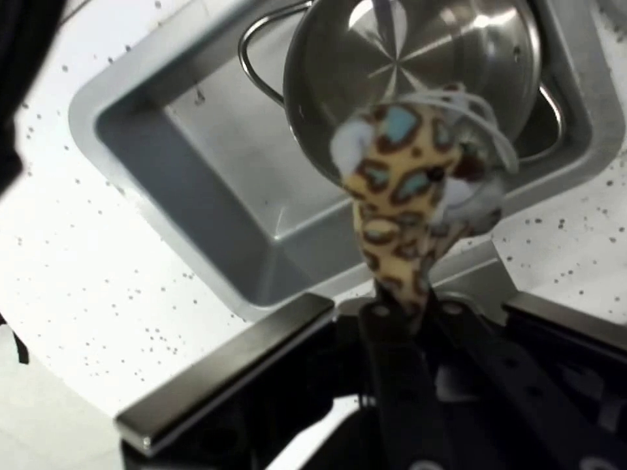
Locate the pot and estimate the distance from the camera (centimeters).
<324, 78>, 24.5 cm
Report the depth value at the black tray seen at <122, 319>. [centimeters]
No black tray in view, so I can't say.
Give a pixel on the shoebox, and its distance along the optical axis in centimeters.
This photo doesn't show any shoebox.
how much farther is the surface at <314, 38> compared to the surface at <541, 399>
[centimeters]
14.5 cm
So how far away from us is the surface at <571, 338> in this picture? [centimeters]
11.7 cm
